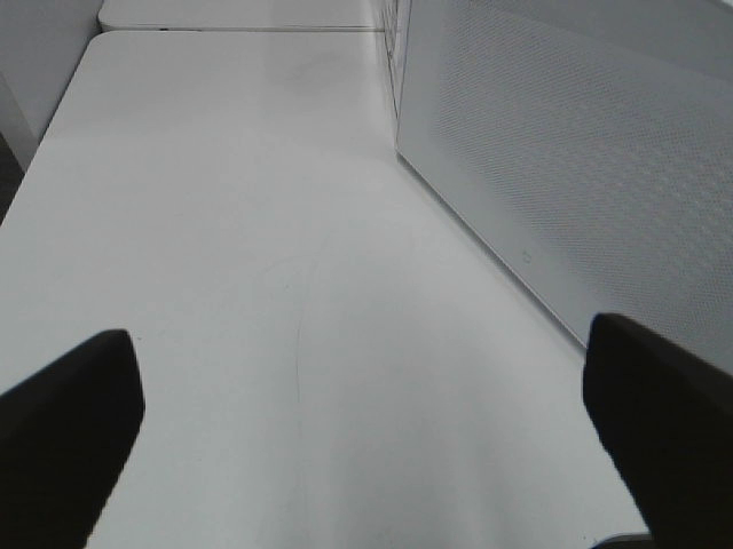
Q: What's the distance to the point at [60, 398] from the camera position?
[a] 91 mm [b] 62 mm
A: a
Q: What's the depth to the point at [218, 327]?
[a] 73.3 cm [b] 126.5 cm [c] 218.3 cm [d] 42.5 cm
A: d
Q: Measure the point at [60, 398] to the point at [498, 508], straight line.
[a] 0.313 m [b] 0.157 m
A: a
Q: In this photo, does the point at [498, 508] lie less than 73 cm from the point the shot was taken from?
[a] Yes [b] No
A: a
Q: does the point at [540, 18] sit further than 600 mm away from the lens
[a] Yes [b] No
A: b
